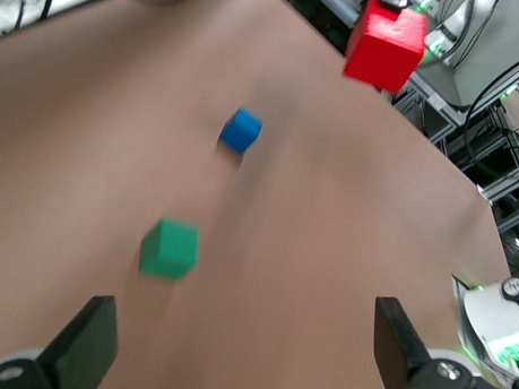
- Left or right of the gripper: the red block at [386, 45]?
- Right
- Robot, how far forward along the tool axis is the red block at [386, 45] from your fingertips?
- 0.169 m
